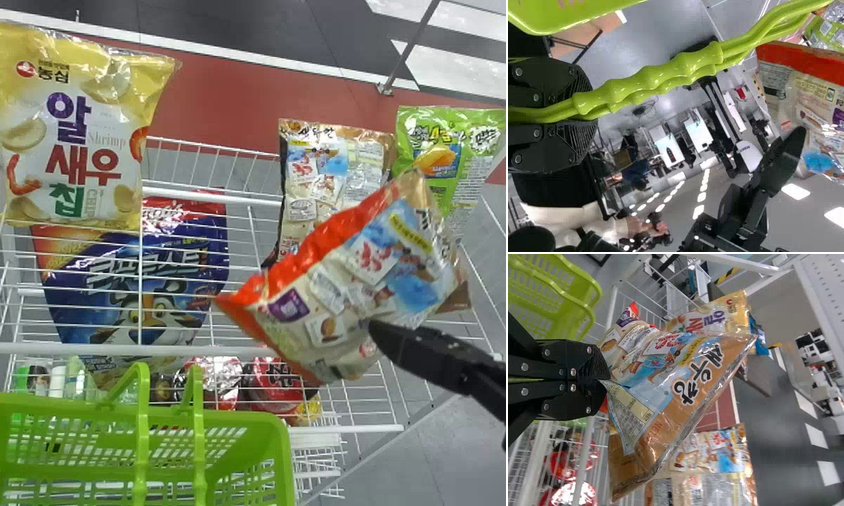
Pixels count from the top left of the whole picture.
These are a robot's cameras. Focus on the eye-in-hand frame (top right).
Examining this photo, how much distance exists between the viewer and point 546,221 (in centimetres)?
117.9

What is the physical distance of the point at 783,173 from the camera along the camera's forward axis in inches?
11.87

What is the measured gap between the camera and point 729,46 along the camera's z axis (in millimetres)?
140

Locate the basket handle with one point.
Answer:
[693, 65]

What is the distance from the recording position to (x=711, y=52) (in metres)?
0.135

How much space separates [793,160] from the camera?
0.976 feet

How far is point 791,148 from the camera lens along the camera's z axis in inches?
11.81

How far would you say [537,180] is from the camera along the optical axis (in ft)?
3.859
